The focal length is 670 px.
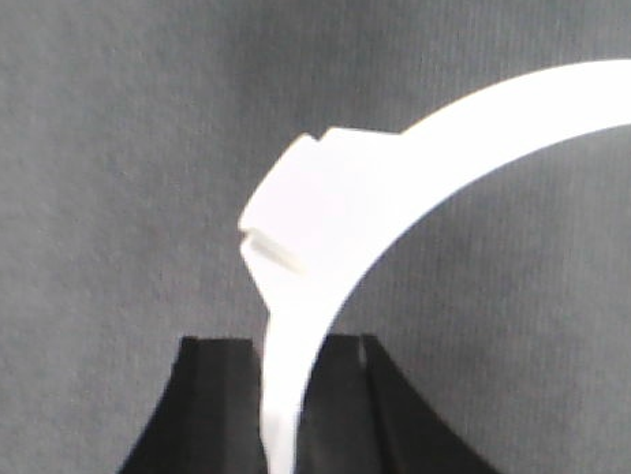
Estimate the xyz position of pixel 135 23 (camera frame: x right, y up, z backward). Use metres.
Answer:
(-0.063, 0.075, -0.232)

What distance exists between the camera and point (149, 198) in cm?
23.7

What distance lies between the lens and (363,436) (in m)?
0.093

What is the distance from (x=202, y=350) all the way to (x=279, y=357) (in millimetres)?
16

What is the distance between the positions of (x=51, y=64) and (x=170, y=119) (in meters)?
0.046

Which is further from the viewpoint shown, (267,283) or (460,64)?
(460,64)

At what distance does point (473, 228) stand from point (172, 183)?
10.6 centimetres

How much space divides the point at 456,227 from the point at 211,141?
0.091 m

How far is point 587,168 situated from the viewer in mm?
236

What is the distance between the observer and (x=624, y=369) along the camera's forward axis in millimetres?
240

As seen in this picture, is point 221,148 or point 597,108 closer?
point 597,108

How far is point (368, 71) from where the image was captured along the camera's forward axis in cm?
23.4

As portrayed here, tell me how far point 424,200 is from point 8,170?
18.8 cm

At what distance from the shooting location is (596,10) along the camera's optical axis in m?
0.233

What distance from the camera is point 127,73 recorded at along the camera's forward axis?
0.764 ft

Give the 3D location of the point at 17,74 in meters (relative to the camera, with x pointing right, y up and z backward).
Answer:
(-0.105, 0.057, -0.233)

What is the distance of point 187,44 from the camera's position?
9.15 inches

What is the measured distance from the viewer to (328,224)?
9.9 centimetres

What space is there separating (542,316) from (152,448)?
180 millimetres

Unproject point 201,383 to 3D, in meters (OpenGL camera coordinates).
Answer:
(-0.017, -0.022, -0.102)
